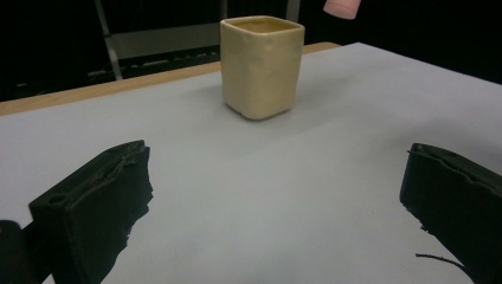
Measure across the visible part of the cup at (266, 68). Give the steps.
Physical size: about 9.9 cm
Edge pixels: (221, 68), (300, 68)
Size in pixels = 300 - 221 = 79 px
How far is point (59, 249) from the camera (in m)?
0.056
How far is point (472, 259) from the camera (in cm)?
6.6
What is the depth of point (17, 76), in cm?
144.6
